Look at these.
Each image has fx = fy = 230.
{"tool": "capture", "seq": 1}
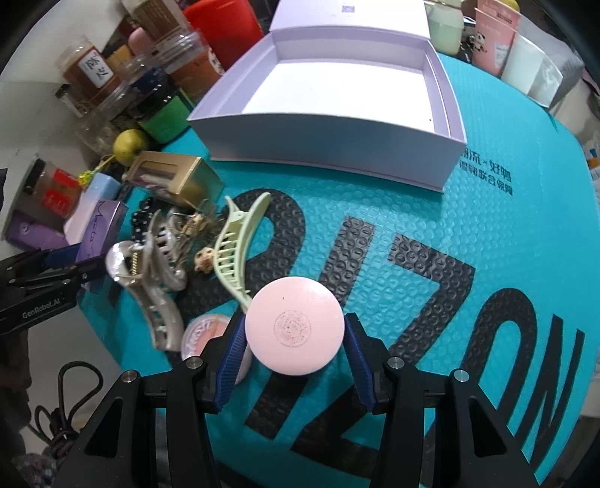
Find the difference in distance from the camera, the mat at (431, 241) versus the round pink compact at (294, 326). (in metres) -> Roughly 0.048 meters.
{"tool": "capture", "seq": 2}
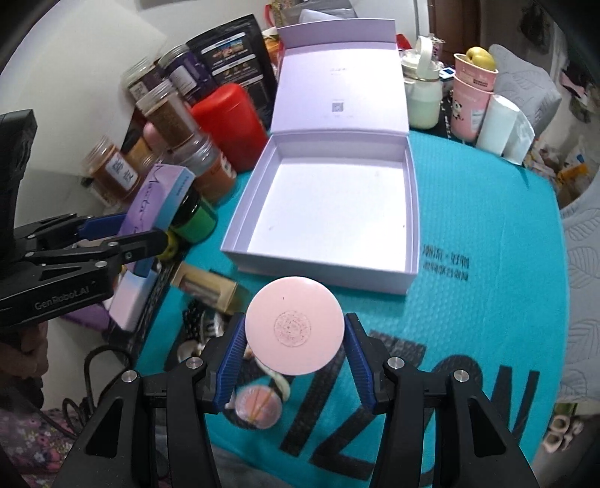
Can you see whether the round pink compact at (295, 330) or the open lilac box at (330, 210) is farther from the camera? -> The open lilac box.
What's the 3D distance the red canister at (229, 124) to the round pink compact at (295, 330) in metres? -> Roughly 0.345 meters.
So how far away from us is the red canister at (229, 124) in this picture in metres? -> Roughly 0.318 meters.
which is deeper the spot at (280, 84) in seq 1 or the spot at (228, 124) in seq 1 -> The spot at (280, 84) in seq 1.
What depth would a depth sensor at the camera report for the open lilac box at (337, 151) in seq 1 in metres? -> Roughly 0.160 meters.
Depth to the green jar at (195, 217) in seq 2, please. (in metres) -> Roughly 0.322 meters.
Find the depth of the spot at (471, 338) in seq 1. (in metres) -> Roughly 0.122 meters.
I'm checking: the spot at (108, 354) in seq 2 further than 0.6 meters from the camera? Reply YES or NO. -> NO.
